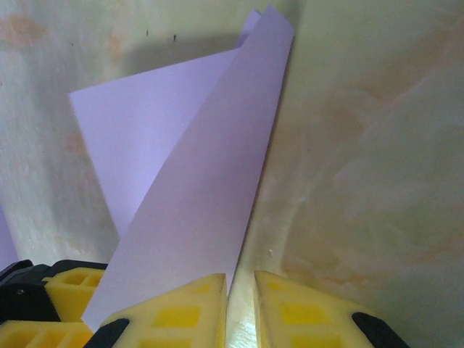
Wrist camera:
To aim the arm at the lilac paper located at column 184, row 235, jog it 0.018 m left and 0.013 m up.
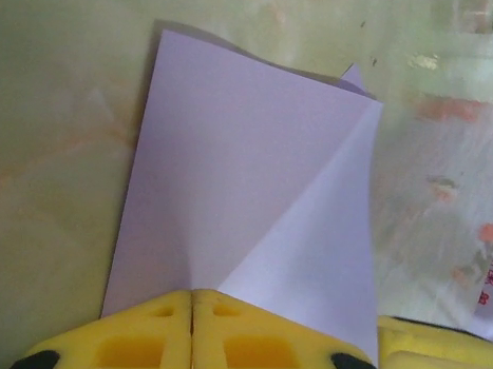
To aim the arm at the paper located at column 247, row 202, jog it 0.013 m right and 0.015 m up.
